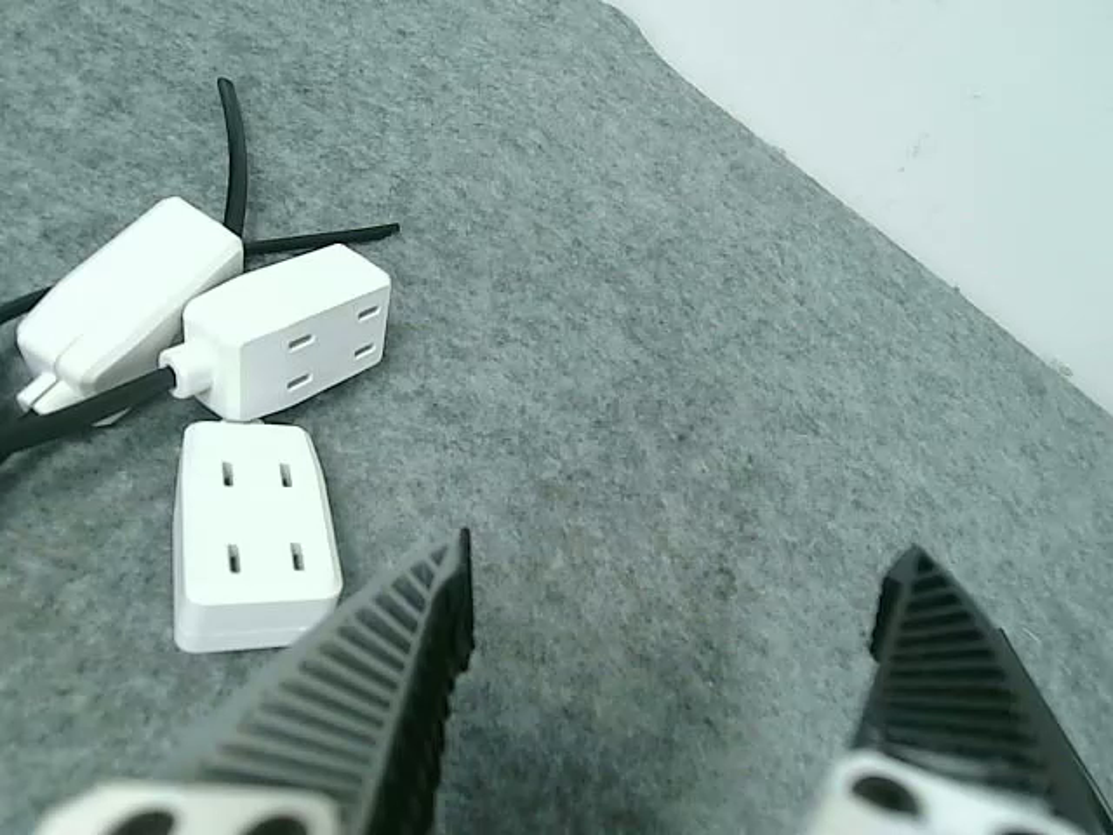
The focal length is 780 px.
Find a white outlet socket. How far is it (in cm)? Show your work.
Position in the image: (254, 533)
Opposite edges: (258, 423), (258, 647)
Span in the image = 647 - 423 = 224 px
Physical span ≈ 4.8 cm
Distance = focal length × physical span / span in the image = 780 × 4.8 / 224 = 16.7 cm
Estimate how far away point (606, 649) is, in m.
0.208
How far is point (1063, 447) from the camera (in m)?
0.394
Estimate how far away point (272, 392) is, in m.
0.182
